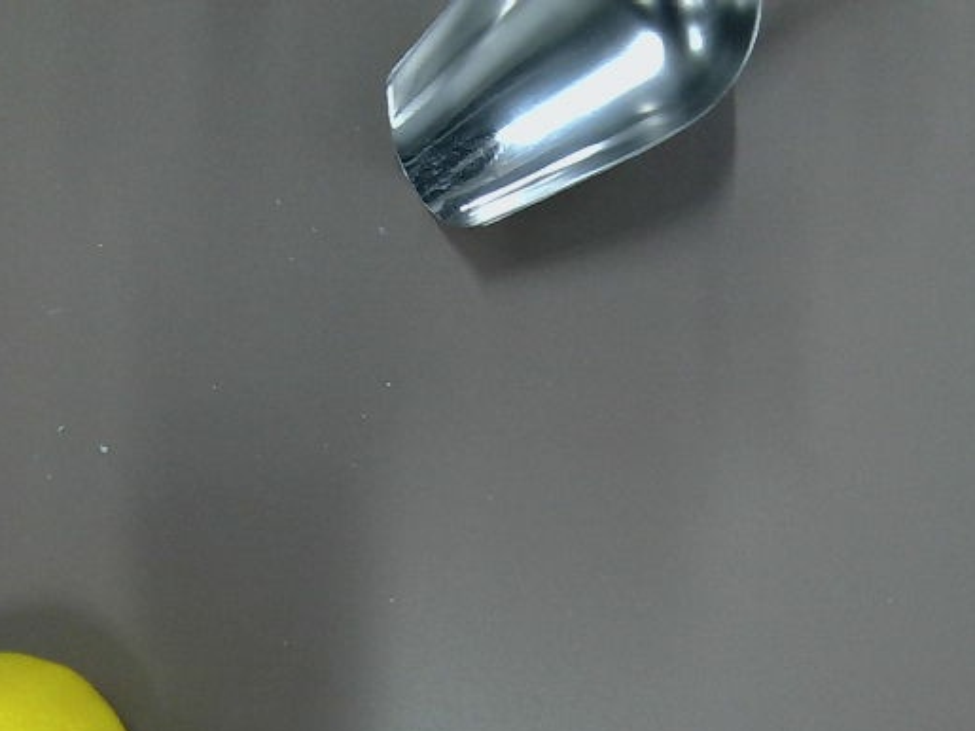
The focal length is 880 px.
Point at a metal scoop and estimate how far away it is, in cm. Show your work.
Pixel: (568, 103)
Opposite edges: (387, 114), (707, 114)
Size in the image = 707 − 387 = 320 px
True size ≈ 12.0 cm
Distance from the camera = focal length × true size ÷ size in the image = 880 × 12.0 ÷ 320 = 33.0 cm
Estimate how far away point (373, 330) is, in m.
0.351
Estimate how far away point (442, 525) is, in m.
0.349
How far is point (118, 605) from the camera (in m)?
0.351
